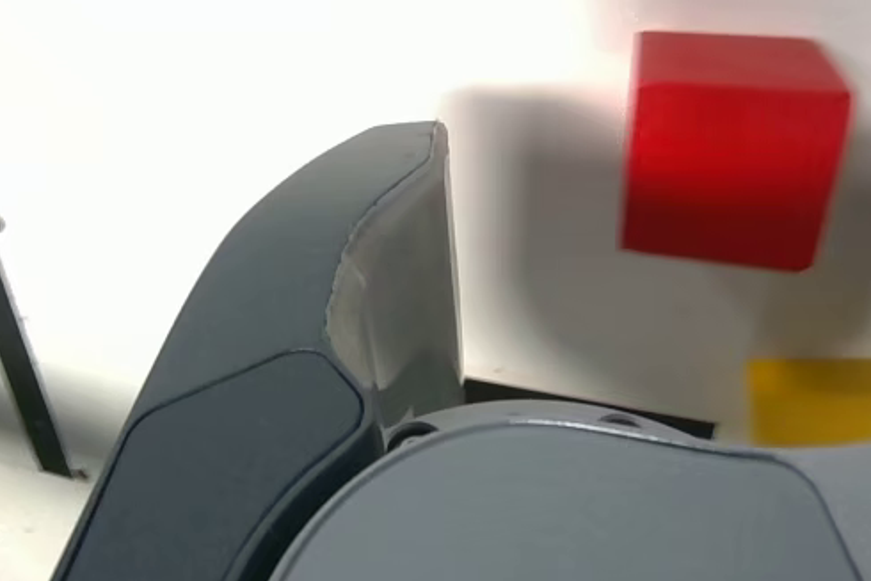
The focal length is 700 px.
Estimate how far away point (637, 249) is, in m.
0.152
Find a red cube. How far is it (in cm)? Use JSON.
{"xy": [738, 116], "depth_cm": 13.4}
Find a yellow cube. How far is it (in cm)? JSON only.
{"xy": [806, 400], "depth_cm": 18.9}
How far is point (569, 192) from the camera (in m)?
0.193
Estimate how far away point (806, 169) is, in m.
0.135
